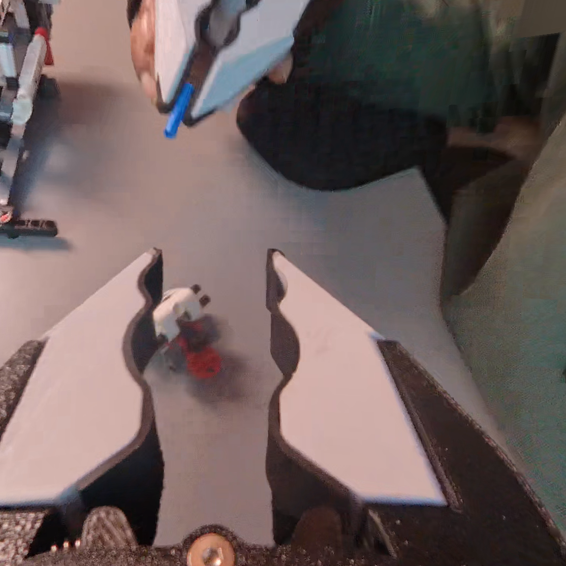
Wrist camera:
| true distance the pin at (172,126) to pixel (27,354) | 10.7 cm |
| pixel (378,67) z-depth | 35.7 cm |
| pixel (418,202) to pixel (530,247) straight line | 12.1 cm |
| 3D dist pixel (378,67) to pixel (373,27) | 3.1 cm |
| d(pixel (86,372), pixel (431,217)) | 30.3 cm |
